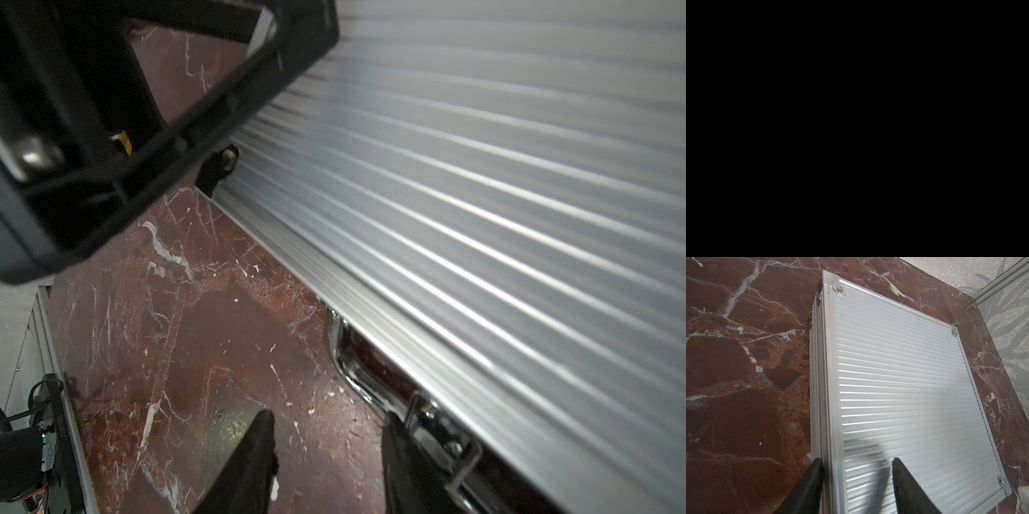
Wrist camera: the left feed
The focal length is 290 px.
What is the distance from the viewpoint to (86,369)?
1.007ft

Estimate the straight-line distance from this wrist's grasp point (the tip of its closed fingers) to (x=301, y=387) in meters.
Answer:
0.05

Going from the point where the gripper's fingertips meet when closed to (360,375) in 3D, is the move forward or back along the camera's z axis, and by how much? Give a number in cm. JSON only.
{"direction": "forward", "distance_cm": 3.2}

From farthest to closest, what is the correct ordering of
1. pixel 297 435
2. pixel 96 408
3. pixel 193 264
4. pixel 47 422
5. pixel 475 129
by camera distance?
pixel 47 422 → pixel 96 408 → pixel 193 264 → pixel 297 435 → pixel 475 129

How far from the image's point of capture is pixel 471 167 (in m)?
0.06

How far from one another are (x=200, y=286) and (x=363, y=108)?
0.597 feet

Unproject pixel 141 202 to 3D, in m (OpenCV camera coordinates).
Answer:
(-0.043, -0.011, 0.059)

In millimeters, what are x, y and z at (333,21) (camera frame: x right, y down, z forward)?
(-3, -54, 72)

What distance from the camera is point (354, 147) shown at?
0.234ft

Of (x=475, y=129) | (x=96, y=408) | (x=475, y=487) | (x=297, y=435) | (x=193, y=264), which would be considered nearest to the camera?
(x=475, y=129)

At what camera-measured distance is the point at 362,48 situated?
0.07m

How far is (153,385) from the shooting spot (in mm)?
224

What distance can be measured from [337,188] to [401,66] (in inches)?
1.18

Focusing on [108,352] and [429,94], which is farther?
[108,352]

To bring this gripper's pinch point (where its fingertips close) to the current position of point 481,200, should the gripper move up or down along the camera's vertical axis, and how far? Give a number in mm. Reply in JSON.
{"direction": "up", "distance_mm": 61}

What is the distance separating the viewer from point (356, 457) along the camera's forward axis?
12.3cm

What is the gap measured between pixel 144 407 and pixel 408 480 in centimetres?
24.9

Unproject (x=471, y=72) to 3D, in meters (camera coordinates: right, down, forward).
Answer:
(0.026, -0.035, 0.061)

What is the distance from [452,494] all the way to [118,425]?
0.29 metres

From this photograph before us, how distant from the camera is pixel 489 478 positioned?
98 millimetres

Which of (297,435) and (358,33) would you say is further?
(297,435)

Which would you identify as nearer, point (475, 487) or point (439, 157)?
point (439, 157)

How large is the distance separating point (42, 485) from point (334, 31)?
1.571 ft

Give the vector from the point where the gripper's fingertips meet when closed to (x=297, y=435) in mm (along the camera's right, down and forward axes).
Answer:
(-17, 31, 46)

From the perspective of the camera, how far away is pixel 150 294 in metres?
0.25

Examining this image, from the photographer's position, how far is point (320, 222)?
0.07 metres

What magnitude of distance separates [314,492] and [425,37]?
0.537 ft
